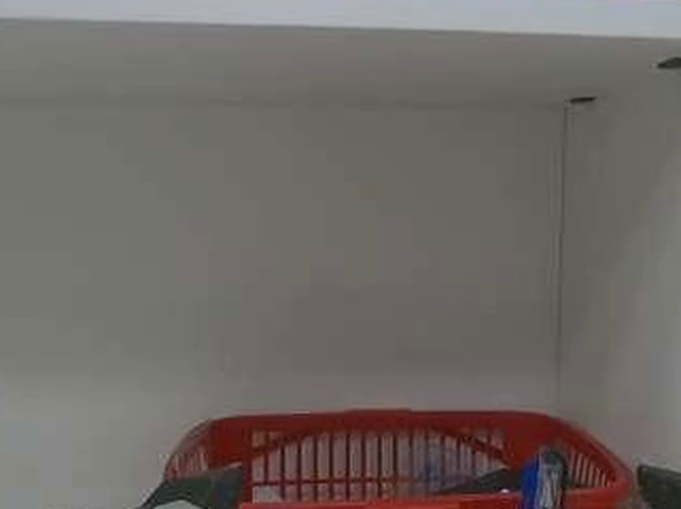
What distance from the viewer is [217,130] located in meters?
0.563

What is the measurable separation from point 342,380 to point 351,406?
0.019 metres

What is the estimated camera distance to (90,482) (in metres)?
0.573

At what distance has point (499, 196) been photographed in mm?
575

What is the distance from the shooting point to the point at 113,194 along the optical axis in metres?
0.563

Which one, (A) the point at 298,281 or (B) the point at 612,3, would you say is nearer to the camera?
(B) the point at 612,3

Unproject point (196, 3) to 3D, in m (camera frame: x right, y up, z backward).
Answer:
(-0.054, 0.096, -0.325)

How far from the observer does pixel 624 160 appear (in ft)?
1.522

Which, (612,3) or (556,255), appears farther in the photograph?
(556,255)

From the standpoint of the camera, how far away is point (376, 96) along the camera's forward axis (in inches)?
20.35

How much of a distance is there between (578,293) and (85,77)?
0.329 meters

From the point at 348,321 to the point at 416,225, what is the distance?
81mm

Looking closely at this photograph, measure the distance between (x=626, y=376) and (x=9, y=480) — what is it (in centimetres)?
41.1

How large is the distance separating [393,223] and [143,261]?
0.559 feet

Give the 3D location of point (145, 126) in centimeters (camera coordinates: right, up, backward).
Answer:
(-12.7, 8.4, -56.1)

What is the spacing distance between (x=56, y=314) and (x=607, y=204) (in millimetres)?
364

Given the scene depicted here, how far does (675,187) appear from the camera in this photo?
0.395 m

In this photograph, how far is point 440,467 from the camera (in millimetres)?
572

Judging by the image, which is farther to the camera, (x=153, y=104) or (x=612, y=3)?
(x=153, y=104)

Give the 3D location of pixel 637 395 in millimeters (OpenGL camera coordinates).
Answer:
(162, -77, -440)

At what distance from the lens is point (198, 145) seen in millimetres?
563
